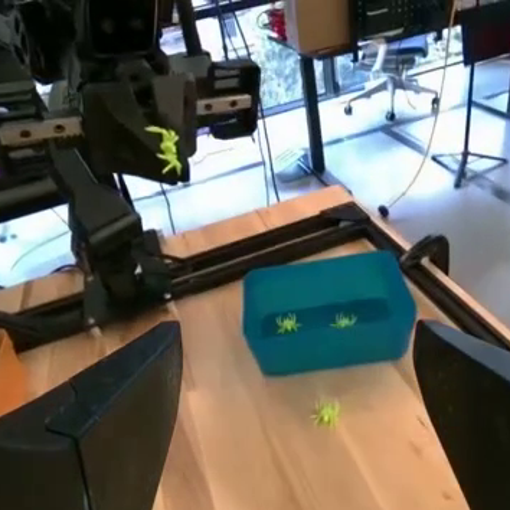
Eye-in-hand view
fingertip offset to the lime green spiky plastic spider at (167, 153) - Left: 6.5 cm, then up: 1.8 cm, then forward: 17.6 cm.
